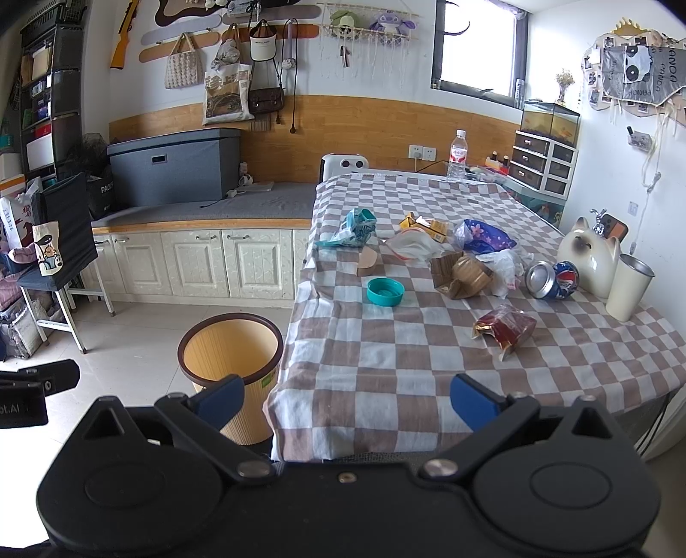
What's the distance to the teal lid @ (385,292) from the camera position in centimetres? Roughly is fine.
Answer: 43 cm
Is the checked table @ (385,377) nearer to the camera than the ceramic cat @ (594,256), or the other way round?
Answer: the checked table
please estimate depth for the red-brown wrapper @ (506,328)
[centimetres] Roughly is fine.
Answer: 34 cm
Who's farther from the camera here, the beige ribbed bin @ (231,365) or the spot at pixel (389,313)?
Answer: the beige ribbed bin @ (231,365)
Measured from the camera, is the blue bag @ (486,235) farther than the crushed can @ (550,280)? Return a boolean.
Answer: true
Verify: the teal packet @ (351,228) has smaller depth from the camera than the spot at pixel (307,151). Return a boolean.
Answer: true
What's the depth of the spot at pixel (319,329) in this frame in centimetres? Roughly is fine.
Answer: 36 cm
